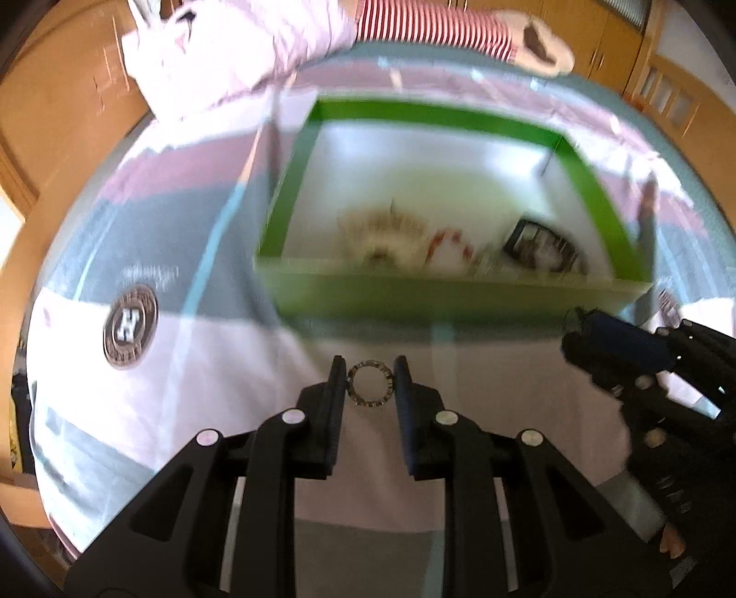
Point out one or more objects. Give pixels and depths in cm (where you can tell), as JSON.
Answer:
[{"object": "studded band", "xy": [370, 382]}, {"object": "dark-rimmed bangle", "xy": [545, 246]}, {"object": "white floor", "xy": [429, 172], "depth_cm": 27.6}, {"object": "red-and-white bracelet", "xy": [448, 250]}]

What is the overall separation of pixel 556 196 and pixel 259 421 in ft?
1.192

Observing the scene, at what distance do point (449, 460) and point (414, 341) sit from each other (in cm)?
12.6

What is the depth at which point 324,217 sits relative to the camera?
243mm

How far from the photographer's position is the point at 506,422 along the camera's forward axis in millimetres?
164

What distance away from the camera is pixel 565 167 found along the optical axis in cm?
23.4

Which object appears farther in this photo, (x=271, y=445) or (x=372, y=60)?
(x=372, y=60)

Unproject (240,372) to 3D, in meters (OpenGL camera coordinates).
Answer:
(-0.089, -0.057, -0.180)

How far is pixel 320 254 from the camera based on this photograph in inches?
8.85

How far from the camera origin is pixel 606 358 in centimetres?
8.8

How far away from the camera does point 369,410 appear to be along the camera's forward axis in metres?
0.170

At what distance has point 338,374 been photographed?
108mm

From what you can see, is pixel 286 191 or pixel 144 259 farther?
pixel 144 259

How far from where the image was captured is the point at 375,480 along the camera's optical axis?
14.8 cm

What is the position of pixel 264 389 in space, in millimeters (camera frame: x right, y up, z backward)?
(-70, -66, -175)

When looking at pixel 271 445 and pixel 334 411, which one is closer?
pixel 271 445

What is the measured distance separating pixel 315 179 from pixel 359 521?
280 mm

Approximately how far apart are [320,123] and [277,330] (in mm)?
203
